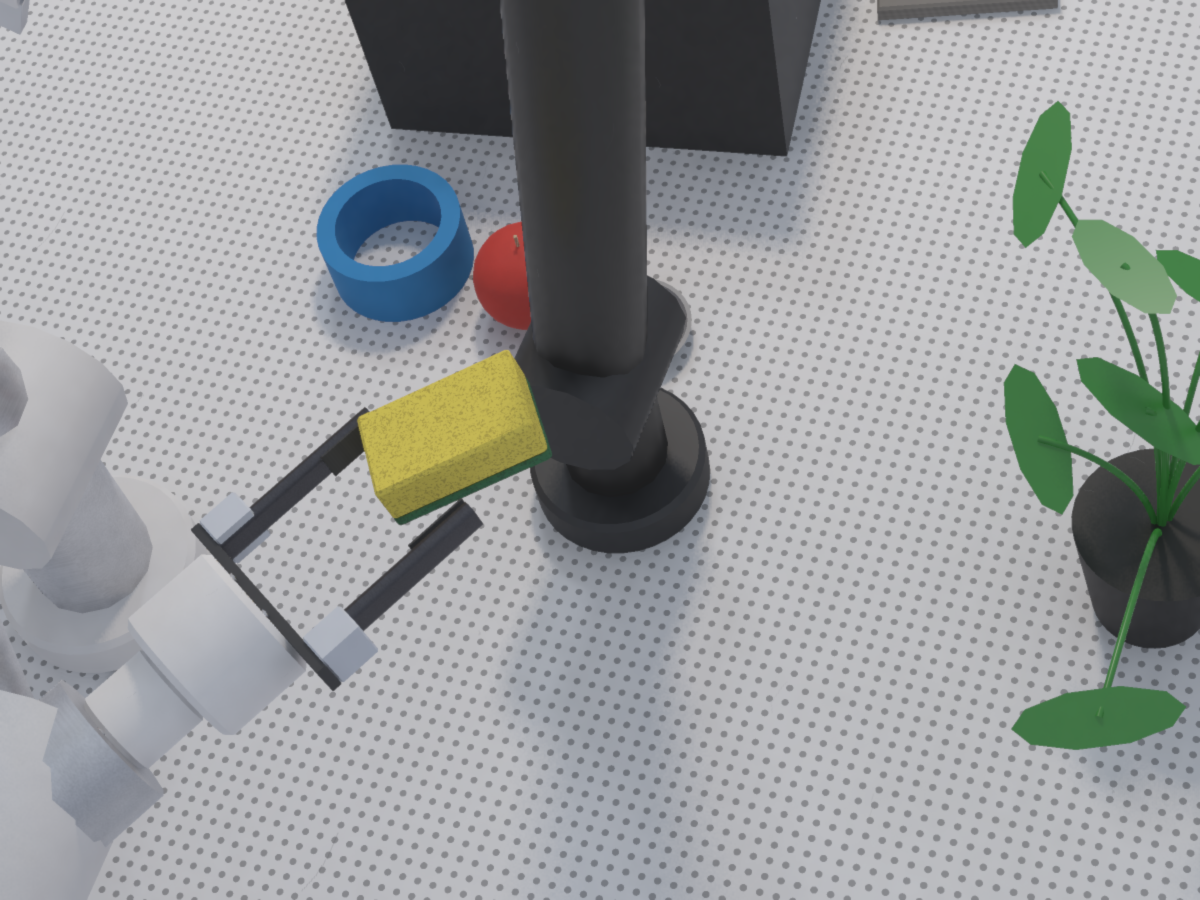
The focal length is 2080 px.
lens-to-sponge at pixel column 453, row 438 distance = 1.1 m
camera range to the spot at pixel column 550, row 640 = 1.3 m
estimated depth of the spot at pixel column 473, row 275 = 1.4 m
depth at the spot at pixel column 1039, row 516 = 1.3 m
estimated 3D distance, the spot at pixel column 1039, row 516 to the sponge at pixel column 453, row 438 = 0.4 m
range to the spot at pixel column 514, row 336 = 1.4 m
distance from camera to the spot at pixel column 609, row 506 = 1.3 m
